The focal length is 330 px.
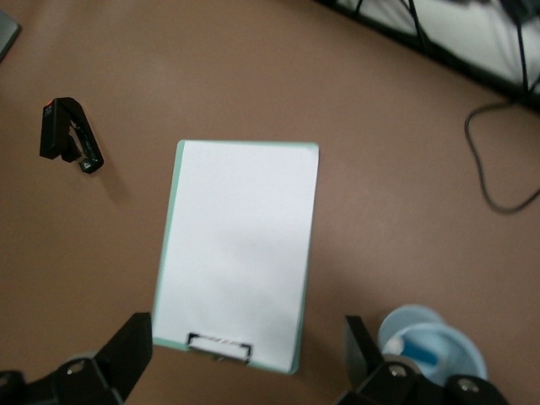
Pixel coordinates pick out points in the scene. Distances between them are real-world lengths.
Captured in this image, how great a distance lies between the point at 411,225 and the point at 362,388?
346 millimetres

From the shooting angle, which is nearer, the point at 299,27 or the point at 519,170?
the point at 519,170

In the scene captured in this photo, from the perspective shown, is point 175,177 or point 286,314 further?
point 175,177

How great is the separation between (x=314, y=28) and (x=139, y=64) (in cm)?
29.8

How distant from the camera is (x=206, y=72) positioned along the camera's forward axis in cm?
51.5

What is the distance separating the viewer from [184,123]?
0.513 metres

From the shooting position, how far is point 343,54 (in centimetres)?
45.9

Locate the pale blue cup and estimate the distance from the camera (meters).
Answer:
[432,346], 0.361 meters

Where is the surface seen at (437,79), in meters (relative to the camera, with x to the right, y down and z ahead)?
(0.215, -0.162, 0.421)

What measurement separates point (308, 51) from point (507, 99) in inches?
10.49

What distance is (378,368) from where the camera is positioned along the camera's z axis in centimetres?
10.8

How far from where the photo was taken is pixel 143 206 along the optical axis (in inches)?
20.21

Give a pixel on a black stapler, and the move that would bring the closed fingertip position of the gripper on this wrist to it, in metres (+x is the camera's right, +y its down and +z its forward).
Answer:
[72,136], offset (-0.319, -0.172, 0.370)

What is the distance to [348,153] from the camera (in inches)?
17.31

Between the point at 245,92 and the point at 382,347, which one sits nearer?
the point at 382,347

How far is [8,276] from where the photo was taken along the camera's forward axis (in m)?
0.568

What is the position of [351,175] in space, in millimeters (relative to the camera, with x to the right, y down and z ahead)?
(106, -37, 435)

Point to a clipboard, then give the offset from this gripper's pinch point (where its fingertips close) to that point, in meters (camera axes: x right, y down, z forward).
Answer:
(240, 254), offset (-0.033, 0.011, 0.295)

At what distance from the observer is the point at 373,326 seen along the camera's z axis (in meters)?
0.403

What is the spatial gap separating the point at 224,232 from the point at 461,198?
1.021ft
